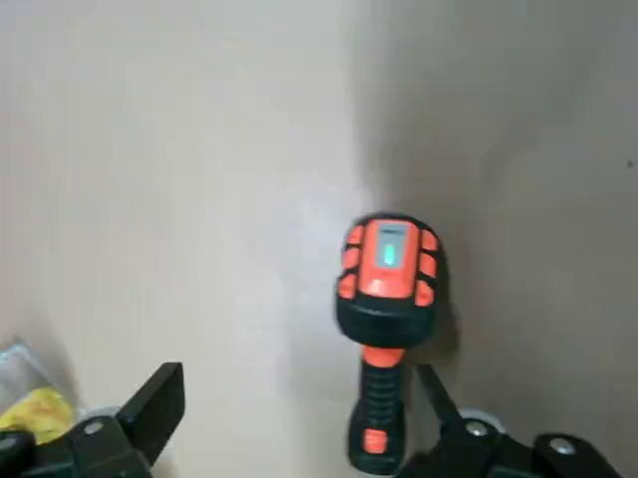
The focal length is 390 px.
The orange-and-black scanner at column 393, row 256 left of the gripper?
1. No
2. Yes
1
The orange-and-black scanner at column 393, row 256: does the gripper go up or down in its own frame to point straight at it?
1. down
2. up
2
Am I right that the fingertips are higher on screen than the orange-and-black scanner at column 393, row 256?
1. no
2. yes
1
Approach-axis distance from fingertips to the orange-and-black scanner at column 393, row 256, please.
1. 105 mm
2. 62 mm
1
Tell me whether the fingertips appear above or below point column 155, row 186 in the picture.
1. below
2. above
1
